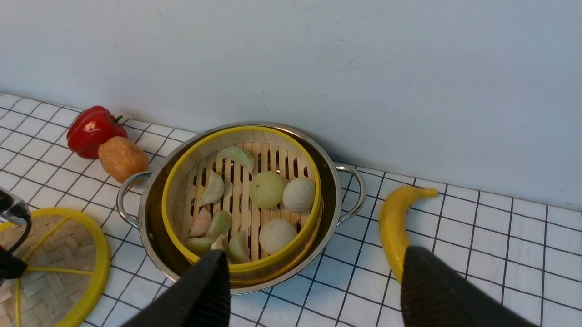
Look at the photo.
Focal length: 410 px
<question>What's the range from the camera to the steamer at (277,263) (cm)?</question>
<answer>The camera is 50.0 cm from the steamer at (277,263).</answer>
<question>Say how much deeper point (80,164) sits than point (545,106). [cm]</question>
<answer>Close to 22.4 cm.</answer>
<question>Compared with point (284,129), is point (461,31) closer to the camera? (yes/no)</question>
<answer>Yes.</answer>
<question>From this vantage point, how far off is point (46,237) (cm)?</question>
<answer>It's roughly 61.2 cm from the lens.</answer>
